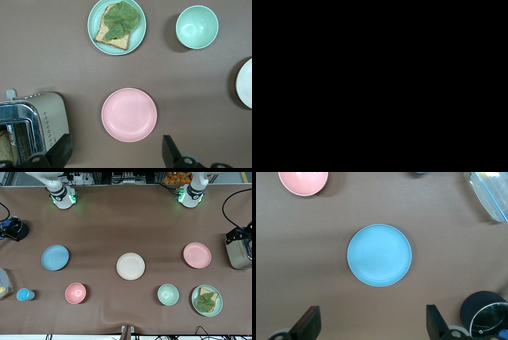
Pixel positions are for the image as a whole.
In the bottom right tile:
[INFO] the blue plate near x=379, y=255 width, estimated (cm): 20.6
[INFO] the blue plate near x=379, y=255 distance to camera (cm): 58.4
